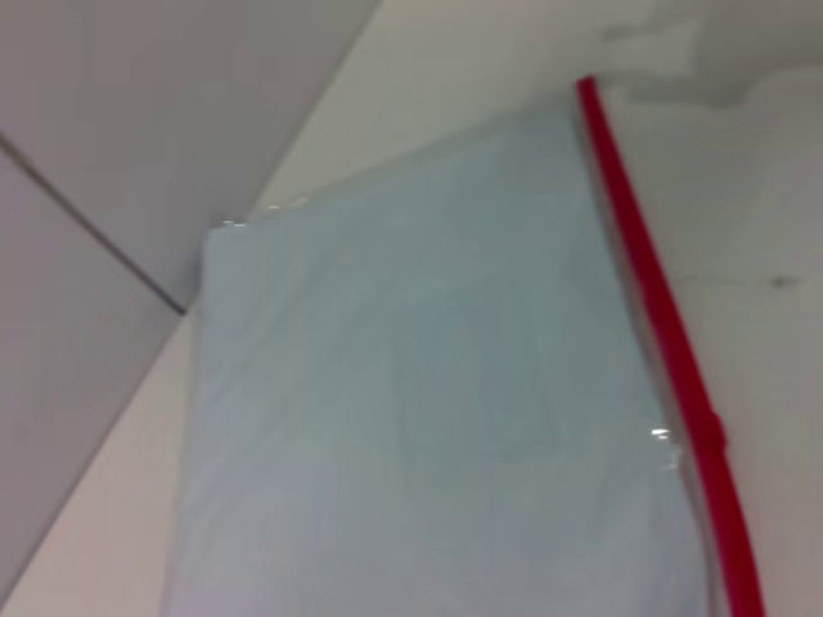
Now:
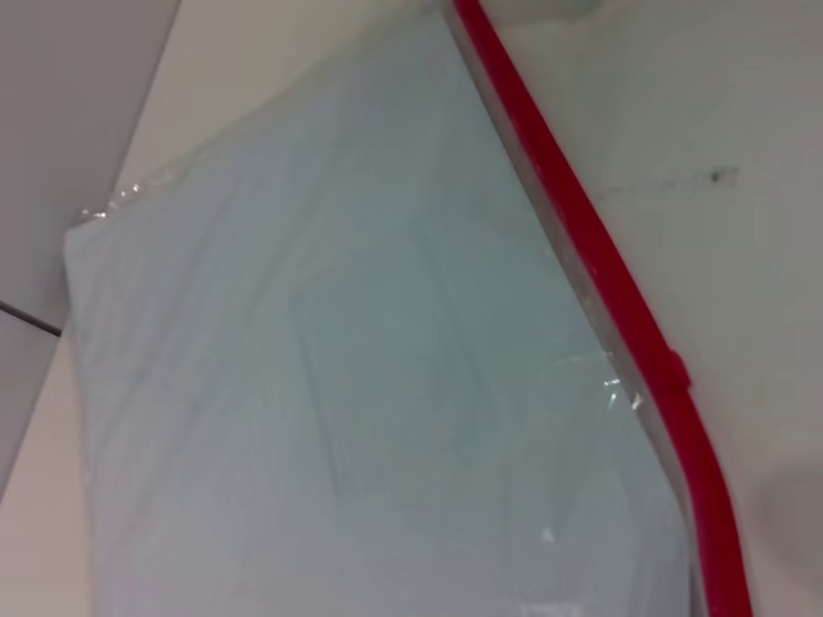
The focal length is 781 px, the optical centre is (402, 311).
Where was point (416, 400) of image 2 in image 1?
[486, 419]
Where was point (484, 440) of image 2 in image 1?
[539, 461]
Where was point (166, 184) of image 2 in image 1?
[301, 207]
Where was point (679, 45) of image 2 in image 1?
[769, 170]
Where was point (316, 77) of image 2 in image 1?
[448, 142]
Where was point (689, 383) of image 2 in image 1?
[726, 443]
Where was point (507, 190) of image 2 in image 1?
[597, 261]
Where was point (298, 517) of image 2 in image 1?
[366, 497]
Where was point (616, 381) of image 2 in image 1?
[663, 431]
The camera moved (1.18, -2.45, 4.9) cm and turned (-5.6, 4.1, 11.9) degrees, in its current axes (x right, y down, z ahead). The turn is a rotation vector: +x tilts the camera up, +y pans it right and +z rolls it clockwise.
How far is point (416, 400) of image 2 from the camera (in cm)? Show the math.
In image 1: (486, 419)
Lens distortion: small
Corrected for the turn = (486, 419) rotated by (5.6, -4.1, -11.9) degrees = (442, 329)
Parallax in y = 329 - 400 = -71 px
Pixels from centre = 329 - 311 = 18 px
Depth = (focal length * move down - pixels from centre * move ahead) / parallax = (781 * (-2.45) - 18 * 4.9) / (-71) = (-1913.45 - 88.2) / (-71) = -2001.65 / (-71) = 28.2 cm
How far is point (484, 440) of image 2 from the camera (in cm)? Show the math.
In image 1: (539, 461)
Lens distortion: small
Corrected for the turn = (539, 461) rotated by (5.6, -4.1, -11.9) degrees = (501, 357)
Parallax in y = 357 - 440 = -83 px
Pixels from centre = 357 - 311 = 46 px
Depth = (focal length * move down - pixels from centre * move ahead) / parallax = (781 * (-2.45) - 46 * 4.9) / (-83) = (-1913.45 - 225.4) / (-83) = -2138.85 / (-83) = 25.8 cm
